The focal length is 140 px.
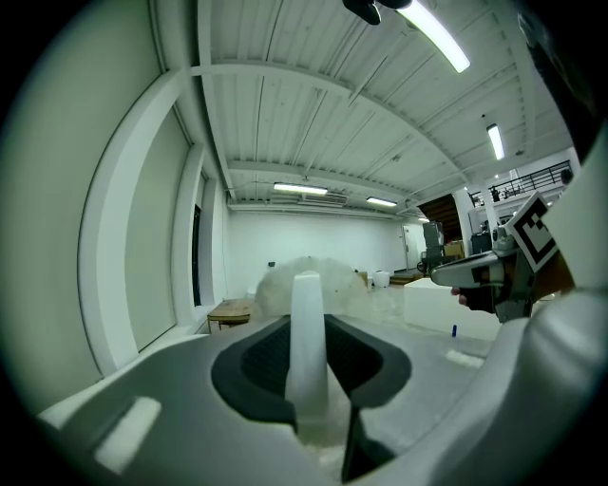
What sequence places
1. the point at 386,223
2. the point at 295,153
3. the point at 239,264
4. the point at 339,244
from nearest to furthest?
the point at 295,153
the point at 239,264
the point at 339,244
the point at 386,223

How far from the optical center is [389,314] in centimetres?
217.3

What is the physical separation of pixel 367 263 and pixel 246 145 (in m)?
4.696

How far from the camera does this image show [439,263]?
131.70 inches

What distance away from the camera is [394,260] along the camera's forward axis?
5.354 metres

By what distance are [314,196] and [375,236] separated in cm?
297.8

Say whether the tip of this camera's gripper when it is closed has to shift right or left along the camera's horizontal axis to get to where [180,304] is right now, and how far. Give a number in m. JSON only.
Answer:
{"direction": "left", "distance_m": 1.267}

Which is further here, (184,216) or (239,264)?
(239,264)

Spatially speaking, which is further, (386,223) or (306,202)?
(386,223)

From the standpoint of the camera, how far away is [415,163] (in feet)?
7.949

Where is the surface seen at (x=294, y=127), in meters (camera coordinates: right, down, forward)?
(-0.187, -1.726, 1.711)

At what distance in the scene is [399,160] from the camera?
2404 millimetres

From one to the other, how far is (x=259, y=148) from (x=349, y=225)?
11.717 ft

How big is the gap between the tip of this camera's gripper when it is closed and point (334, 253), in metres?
4.350

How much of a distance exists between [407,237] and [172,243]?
299.32 inches

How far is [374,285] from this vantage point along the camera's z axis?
461.9 cm

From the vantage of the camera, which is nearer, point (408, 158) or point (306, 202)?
point (408, 158)

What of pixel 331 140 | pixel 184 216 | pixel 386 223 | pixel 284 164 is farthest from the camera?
pixel 386 223

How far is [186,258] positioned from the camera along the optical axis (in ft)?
3.992

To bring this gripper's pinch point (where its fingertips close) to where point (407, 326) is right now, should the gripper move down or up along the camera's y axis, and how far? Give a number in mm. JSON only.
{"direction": "down", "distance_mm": 1039}

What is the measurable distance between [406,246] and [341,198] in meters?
4.246

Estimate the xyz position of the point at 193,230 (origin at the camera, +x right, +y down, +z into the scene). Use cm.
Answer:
(-178.9, -28.8, 193.1)

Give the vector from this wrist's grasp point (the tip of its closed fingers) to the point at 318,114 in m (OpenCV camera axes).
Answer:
(0.144, -1.823, 1.392)

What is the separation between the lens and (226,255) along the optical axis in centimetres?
292.7

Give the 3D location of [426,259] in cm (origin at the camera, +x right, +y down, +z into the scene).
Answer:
(365.6, 34.4, 372.6)

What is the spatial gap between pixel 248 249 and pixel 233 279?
0.838m

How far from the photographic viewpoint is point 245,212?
3609 millimetres
